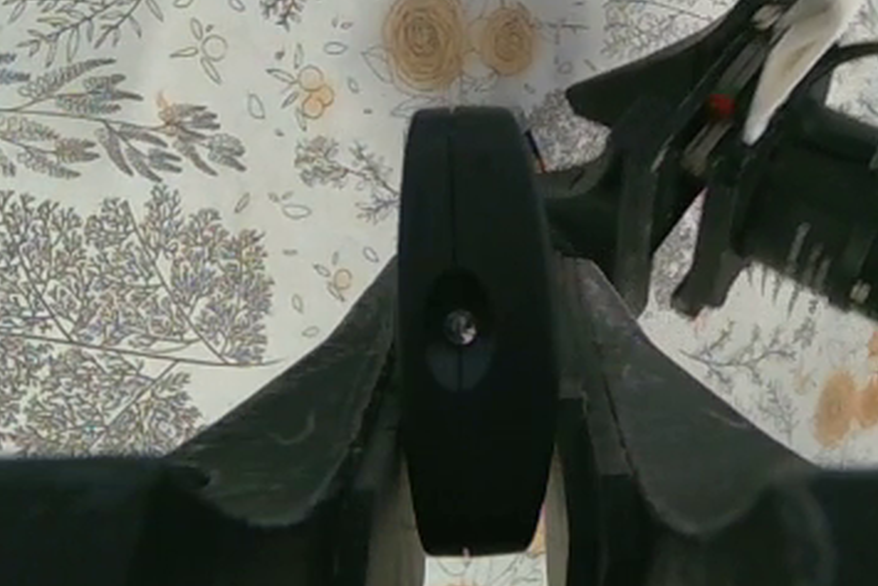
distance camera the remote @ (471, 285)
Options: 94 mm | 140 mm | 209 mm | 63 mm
94 mm

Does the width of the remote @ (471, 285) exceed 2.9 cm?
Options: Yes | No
No

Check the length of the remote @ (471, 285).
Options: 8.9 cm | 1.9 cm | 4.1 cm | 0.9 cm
4.1 cm

